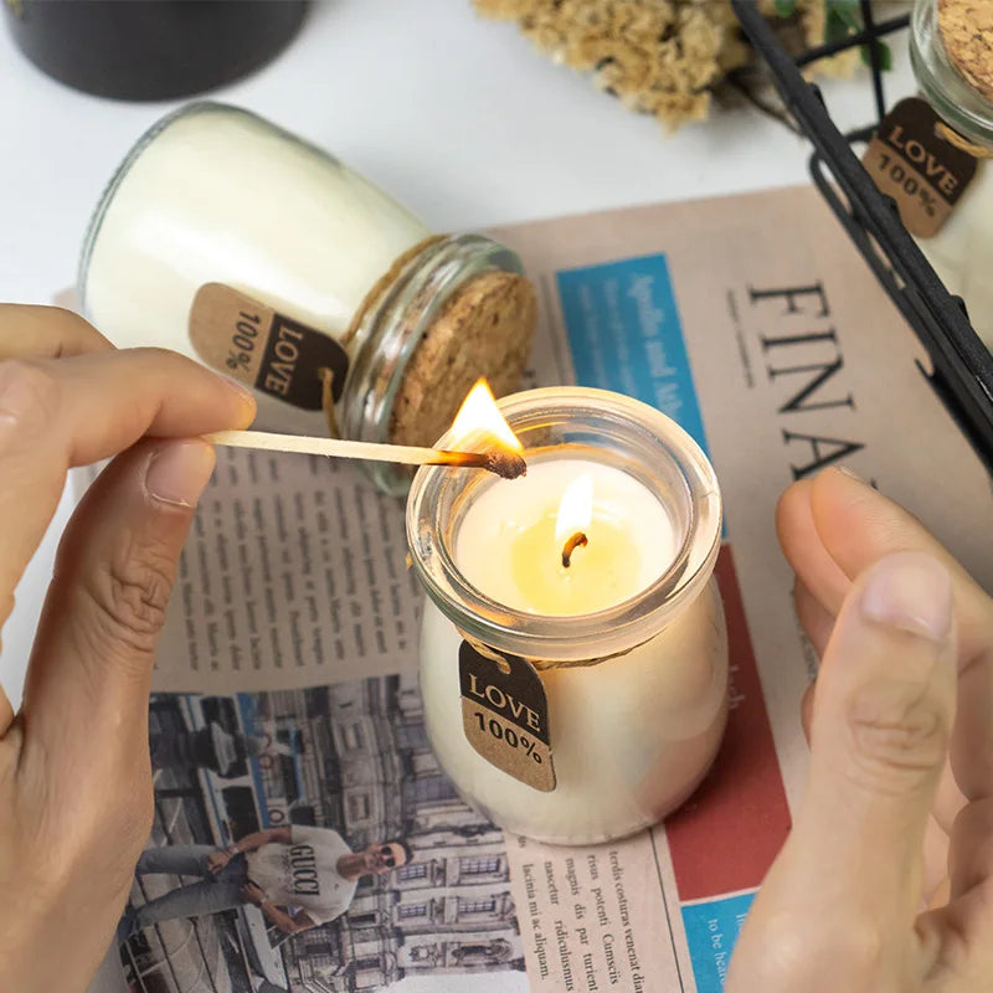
Prompt: open gripper how much for the white wax candle in jar at (575, 618)?
Response: ~5.0 cm

Prompt: Teleop here, how wide is the white candle wax at (600, 704) so I can set the jaws?
Response: ~5.2 cm

Prompt: Give an estimate of the overall length of the glass jar with cork lid at (302, 284).
Response: ~8.7 cm

Prompt: From the camera's point of view, which is nearer: the white wax candle in jar at (575, 618) or the cork lid at (466, 354)?
Response: the white wax candle in jar

Prompt: How wide does the glass jar with cork lid at (302, 284) measure?
Response: ~5.1 cm

Prompt: Please tell me how long the cork lid at (466, 354) is.
Response: ~4.1 cm

